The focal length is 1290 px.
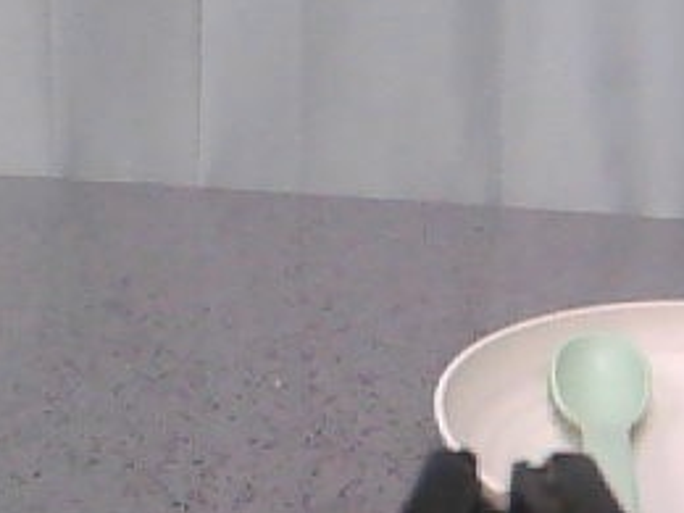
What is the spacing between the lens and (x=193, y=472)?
418 millimetres

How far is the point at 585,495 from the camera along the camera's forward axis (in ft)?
0.355

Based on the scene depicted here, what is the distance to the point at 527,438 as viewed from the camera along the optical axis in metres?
0.420

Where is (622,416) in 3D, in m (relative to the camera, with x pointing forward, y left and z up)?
(0.423, -0.093, -0.054)

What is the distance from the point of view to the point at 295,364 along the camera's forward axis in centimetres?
51.5

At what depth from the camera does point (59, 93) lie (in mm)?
813

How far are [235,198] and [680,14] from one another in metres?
0.288

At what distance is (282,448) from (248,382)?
0.208 ft

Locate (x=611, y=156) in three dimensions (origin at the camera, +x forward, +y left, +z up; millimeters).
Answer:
(769, -163, 61)

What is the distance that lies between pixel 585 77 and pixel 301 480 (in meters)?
0.420

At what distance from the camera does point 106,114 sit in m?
0.811

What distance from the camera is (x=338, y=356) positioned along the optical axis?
1.726ft

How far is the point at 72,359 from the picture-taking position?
1.705 feet

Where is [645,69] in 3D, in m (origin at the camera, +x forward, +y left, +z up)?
(0.751, -0.180, 0.111)

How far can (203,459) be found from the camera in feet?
1.401
